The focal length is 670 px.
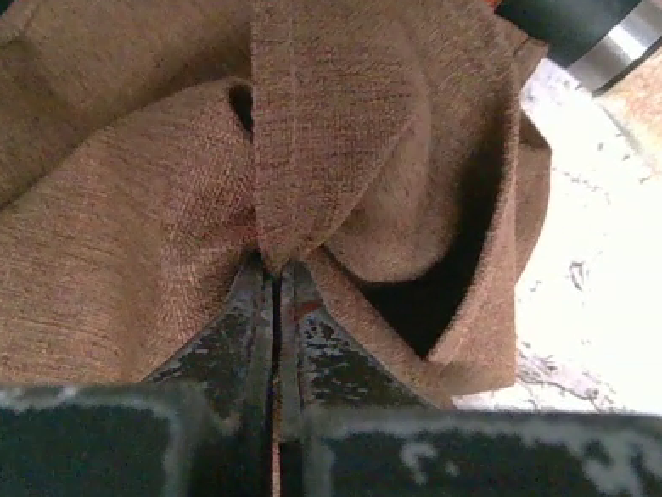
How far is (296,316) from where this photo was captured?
0.107 m

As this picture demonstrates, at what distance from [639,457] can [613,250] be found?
0.278 m

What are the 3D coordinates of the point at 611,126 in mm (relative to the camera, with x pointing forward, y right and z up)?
(295, 123, 54)

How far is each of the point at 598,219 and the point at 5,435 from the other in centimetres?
29.0

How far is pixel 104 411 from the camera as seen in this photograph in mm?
35

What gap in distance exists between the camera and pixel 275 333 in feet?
0.337

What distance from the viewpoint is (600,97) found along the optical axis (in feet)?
0.897

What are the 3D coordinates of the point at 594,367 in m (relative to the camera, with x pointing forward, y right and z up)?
(0.287, 0.109, -0.049)

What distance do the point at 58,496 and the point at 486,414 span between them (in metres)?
0.021

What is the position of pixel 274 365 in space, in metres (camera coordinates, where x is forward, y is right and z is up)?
(0.091, -0.008, -0.016)

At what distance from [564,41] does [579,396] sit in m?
0.144

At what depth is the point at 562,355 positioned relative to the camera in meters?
0.286

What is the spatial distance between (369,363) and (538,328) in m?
0.212

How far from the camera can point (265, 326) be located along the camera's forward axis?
0.103 m

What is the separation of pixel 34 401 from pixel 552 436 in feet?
0.088

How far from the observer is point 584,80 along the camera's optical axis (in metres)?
0.270

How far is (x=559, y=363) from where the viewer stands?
0.936ft

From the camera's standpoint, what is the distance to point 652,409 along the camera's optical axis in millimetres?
289
